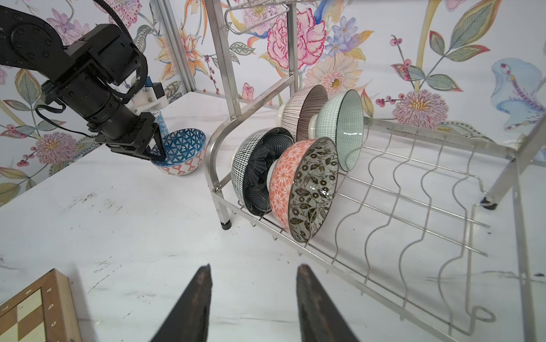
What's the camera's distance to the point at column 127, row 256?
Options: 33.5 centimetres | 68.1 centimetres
33.5 centimetres
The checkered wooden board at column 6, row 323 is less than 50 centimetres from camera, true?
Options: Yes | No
Yes
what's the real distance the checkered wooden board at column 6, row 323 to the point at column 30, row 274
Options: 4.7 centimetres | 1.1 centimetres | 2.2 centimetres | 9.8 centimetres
9.8 centimetres
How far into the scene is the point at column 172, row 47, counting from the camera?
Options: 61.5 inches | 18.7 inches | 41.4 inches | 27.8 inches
27.8 inches
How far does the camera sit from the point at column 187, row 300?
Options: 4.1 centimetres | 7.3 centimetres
7.3 centimetres
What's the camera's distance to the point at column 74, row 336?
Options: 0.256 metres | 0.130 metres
0.256 metres
